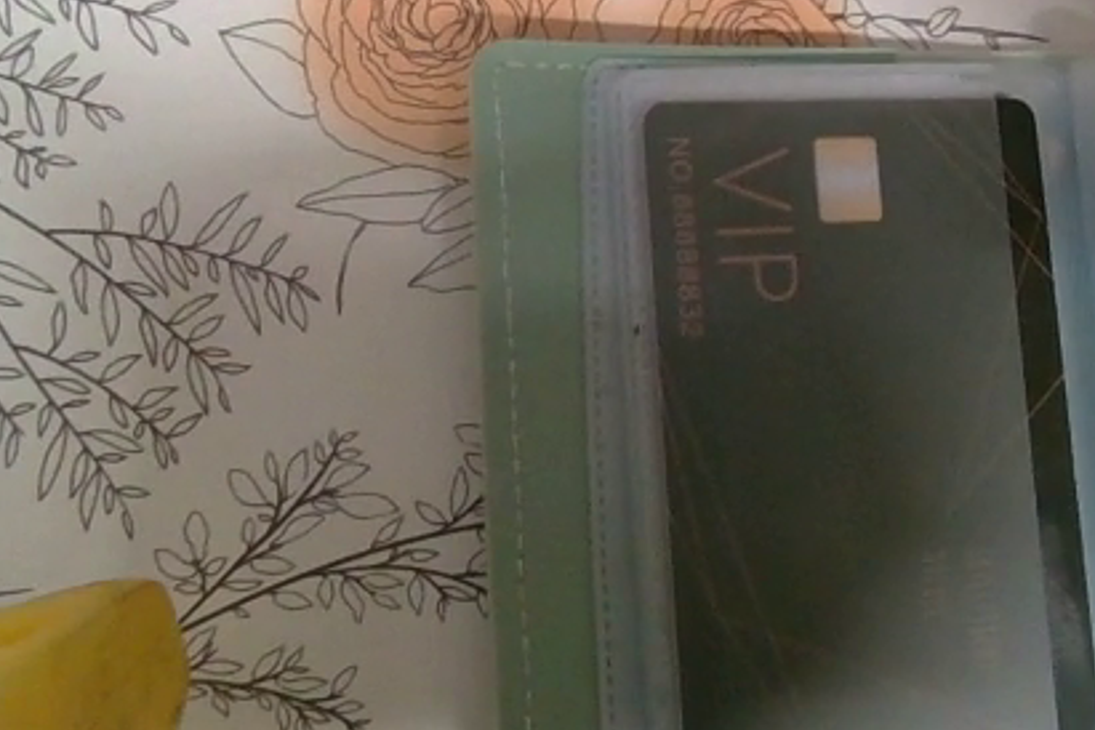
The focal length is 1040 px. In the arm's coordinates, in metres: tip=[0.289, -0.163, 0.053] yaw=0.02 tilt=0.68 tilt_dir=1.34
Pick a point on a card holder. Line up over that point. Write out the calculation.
Card holder: pixel (528, 478)
Spot straight below the gripper: (645, 583)
Error right in the picture ≈ -0.014 m
Error up in the picture ≈ 0.012 m
Picture right, in the arm's axes = (cos(yaw), sin(yaw)) = (cos(0.02), sin(0.02)) = (1.000, 0.020)
Picture up, in the arm's axes = (-sin(yaw), cos(yaw)) = (-0.020, 1.000)
Move = error right × picture right + error up × picture up = -0.014 × (1.000, 0.020) + 0.012 × (-0.020, 1.000) = (-0.014, 0.012) m
New position = tip + move = (0.289, -0.163) + (-0.014, 0.012) = (0.275, -0.151) m
Distance to move = √((-0.014)² + 0.012²) = 0.018 m
Lined up to begin with (within 0.02 m)? 0.018 < 0.02, so yes
